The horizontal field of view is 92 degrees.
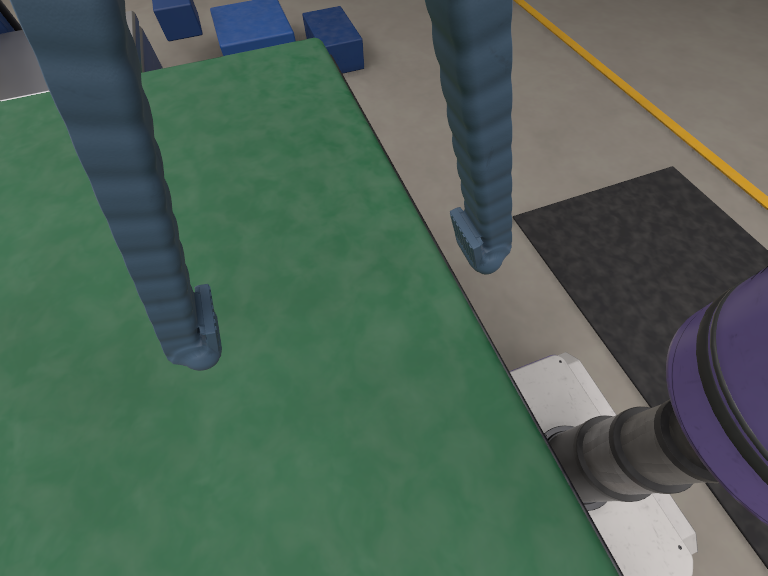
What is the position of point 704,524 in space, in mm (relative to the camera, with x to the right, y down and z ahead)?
(936, 690, 1080)

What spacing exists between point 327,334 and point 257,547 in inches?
9.27

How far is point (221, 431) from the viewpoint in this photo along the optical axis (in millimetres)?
426

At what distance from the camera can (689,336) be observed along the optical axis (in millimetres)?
429

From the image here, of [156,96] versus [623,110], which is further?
[623,110]

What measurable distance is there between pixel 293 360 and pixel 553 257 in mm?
1385

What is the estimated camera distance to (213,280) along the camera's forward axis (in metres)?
0.532

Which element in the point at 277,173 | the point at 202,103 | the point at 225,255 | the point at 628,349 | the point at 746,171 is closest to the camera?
the point at 225,255

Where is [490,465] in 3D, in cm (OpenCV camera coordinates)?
(11.6, 19.3, 40.3)

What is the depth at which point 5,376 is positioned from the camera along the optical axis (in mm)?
464

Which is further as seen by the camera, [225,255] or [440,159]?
[440,159]

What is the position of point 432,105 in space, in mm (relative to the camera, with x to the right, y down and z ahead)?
(279, -1049, 2126)

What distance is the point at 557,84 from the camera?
2210mm

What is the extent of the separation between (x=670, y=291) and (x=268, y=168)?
62.23 inches

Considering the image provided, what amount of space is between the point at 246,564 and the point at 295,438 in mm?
120

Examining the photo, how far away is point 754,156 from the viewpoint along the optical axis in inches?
73.40

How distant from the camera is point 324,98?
75.2 cm

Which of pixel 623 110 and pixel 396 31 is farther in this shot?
pixel 396 31

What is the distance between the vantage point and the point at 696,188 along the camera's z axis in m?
1.743

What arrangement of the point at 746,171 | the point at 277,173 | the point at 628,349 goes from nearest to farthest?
1. the point at 277,173
2. the point at 628,349
3. the point at 746,171

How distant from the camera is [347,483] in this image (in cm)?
39.7

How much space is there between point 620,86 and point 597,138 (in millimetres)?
512

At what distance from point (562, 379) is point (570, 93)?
6.131 ft
